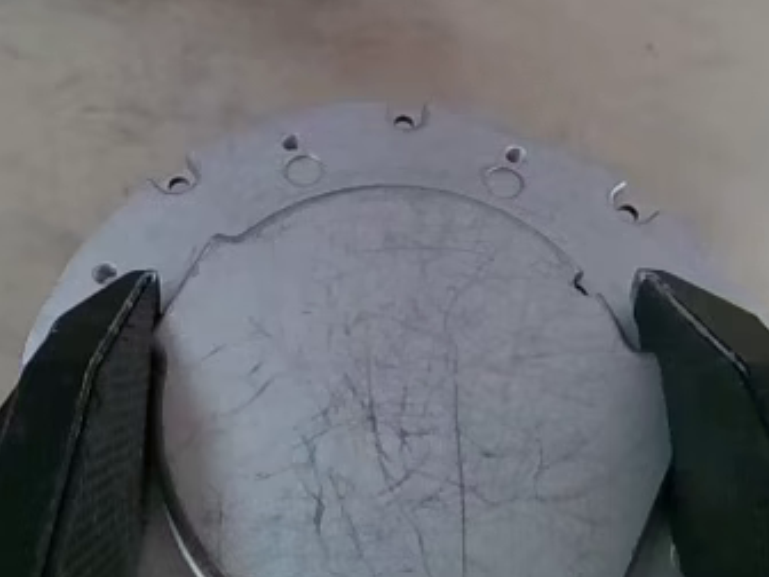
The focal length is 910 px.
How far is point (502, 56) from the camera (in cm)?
16.0
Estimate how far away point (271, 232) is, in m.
0.109
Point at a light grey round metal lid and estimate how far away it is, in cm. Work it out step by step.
Position in the image: (415, 427)
Edges: (65, 275), (658, 487)
Apparent size = √((658 - 65)² + (487 - 275)²) = 630 px
Actual size ≈ 6.9 cm
Depth = focal length · actual size / apparent size = 910 · 6.9 / 630 = 10.0 cm
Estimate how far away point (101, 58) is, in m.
0.168
